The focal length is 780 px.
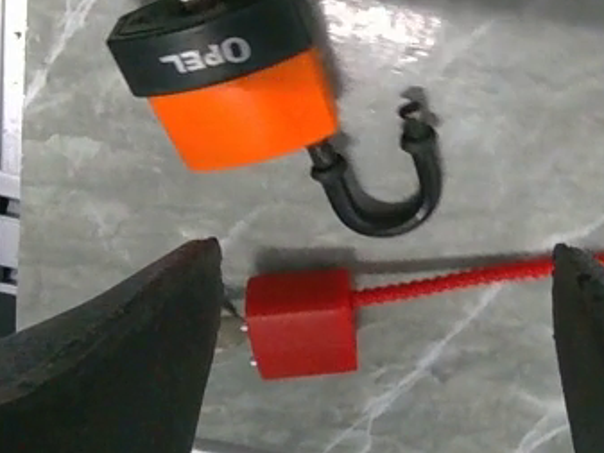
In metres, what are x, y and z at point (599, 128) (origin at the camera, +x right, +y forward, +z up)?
(0.083, 0.205, 0.027)

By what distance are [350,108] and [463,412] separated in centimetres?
12.7

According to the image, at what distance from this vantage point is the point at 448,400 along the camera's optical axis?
0.274 m

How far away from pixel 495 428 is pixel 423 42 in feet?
0.502

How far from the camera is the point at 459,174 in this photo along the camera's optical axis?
0.219m

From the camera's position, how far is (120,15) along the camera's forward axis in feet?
0.671

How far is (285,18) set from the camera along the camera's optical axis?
6.96 inches

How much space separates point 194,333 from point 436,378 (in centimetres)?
15.1

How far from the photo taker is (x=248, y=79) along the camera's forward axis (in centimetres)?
18.3

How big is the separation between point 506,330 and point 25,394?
0.195 metres

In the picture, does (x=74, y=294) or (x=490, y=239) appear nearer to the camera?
(x=490, y=239)

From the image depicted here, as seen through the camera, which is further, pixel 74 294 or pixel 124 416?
pixel 74 294

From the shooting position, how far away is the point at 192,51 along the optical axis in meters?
0.179

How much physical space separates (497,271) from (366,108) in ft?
0.215

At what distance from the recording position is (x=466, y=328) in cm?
25.3

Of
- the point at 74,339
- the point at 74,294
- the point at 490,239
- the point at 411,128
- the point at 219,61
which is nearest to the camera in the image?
the point at 74,339

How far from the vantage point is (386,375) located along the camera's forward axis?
0.270 meters

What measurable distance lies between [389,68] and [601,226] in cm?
8.1

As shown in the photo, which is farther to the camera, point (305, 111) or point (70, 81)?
point (70, 81)

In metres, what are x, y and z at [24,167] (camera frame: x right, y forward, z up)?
(-0.079, 0.237, 0.018)

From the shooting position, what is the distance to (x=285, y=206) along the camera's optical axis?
0.763 feet

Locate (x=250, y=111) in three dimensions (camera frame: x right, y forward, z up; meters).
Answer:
(-0.012, 0.188, 0.028)

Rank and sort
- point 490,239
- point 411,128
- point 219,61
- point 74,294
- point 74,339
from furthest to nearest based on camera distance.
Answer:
1. point 74,294
2. point 490,239
3. point 411,128
4. point 219,61
5. point 74,339
